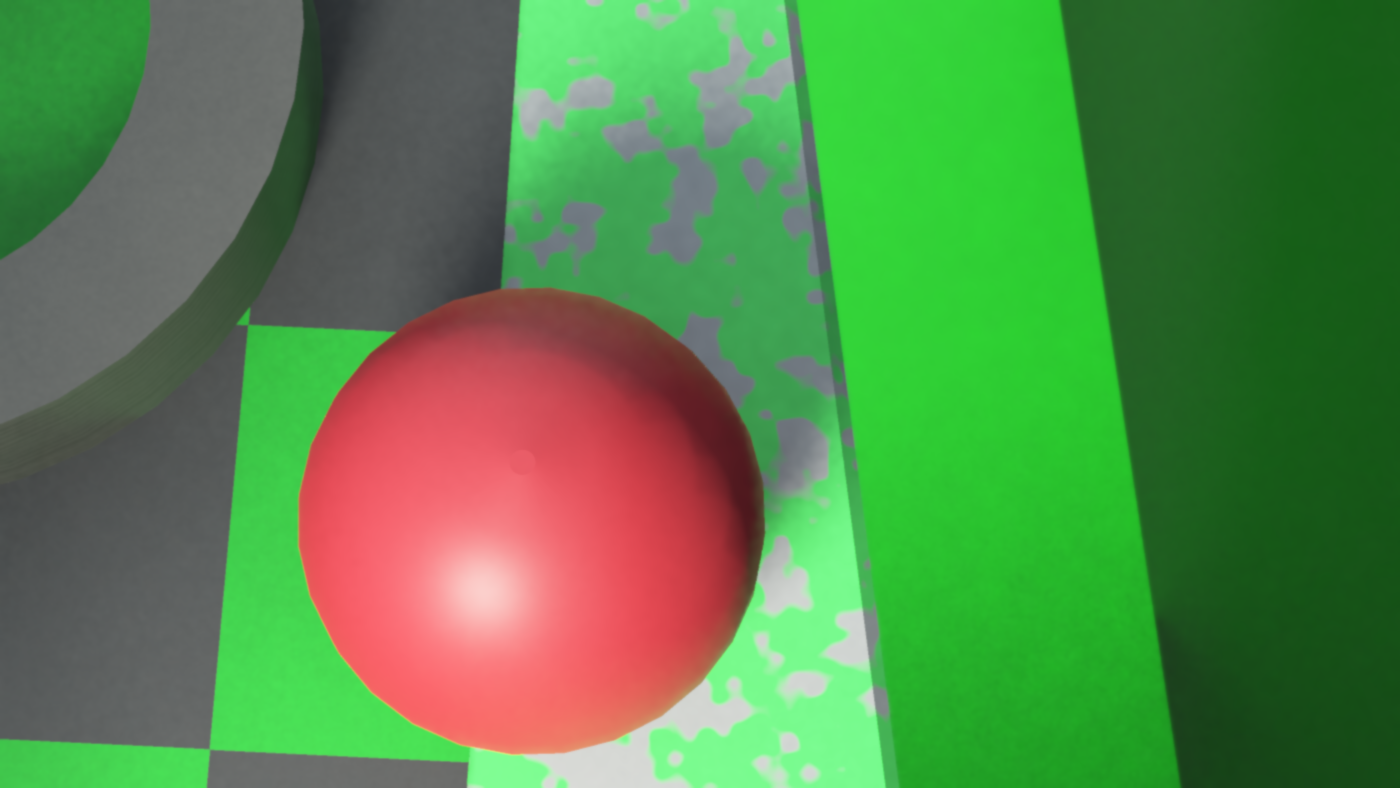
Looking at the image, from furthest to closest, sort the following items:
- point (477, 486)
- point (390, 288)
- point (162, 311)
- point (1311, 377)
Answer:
1. point (1311, 377)
2. point (390, 288)
3. point (162, 311)
4. point (477, 486)

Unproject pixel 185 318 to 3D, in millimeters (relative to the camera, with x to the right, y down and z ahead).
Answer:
(-65, -10, 393)

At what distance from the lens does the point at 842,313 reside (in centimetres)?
118.7

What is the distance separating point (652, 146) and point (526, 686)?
95 mm

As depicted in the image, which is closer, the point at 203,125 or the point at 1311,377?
the point at 203,125

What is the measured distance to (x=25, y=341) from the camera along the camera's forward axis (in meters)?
0.387

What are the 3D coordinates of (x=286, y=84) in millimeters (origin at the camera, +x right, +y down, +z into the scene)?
(-53, -40, 396)

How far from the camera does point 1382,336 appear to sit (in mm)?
789

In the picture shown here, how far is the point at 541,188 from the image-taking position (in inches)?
16.48

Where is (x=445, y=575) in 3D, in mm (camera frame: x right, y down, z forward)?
(-29, 21, 350)

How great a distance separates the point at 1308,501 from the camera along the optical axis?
889mm

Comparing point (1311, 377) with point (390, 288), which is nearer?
point (390, 288)

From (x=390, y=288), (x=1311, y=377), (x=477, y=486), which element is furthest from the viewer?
(x=1311, y=377)

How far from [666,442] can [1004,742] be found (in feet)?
2.641

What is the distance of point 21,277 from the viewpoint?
0.389 m

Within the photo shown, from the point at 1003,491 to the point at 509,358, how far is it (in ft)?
2.707

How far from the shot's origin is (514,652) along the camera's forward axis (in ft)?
1.154

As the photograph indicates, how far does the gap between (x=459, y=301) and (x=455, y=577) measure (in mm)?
39

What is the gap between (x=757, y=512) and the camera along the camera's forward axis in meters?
0.369

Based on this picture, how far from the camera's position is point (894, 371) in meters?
1.181

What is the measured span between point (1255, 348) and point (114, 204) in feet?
1.959

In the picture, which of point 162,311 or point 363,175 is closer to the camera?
point 162,311
